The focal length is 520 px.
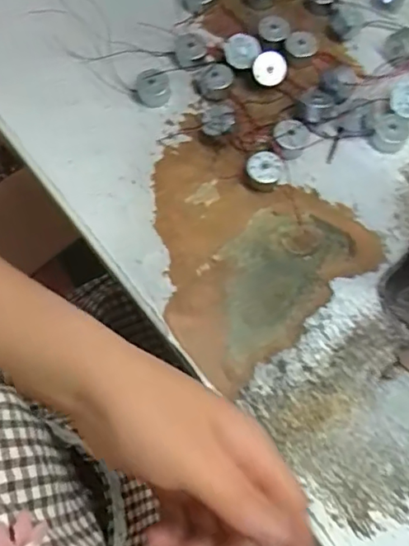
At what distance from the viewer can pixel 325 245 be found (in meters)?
0.339

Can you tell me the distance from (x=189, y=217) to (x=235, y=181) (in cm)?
4.0

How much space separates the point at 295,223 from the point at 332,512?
0.168 m

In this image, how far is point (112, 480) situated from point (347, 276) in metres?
0.215

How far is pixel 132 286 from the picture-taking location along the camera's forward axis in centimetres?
32.7

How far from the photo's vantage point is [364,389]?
1.011ft

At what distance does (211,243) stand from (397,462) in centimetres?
16.3

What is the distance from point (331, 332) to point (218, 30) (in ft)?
0.811

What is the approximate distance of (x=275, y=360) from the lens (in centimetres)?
31.3

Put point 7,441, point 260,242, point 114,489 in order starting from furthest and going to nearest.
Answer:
point 114,489, point 260,242, point 7,441

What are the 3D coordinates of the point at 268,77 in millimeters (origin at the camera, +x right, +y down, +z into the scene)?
(45, -139, 362)

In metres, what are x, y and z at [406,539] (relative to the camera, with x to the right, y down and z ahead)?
(0.104, 0.137, 0.284)

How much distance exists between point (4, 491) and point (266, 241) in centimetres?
20.2

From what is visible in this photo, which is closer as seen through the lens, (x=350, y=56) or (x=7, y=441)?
(x=7, y=441)

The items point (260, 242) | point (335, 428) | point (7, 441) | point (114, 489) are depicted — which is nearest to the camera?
point (7, 441)

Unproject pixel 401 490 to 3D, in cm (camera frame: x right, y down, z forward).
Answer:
(10.6, 11.5, 29.3)

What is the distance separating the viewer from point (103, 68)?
377mm

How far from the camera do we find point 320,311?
1.059 feet

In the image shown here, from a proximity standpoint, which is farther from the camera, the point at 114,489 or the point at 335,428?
the point at 114,489

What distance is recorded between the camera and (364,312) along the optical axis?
32.3 cm

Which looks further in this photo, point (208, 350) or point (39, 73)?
point (39, 73)

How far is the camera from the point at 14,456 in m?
0.243

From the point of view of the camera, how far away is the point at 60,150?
36.1 centimetres
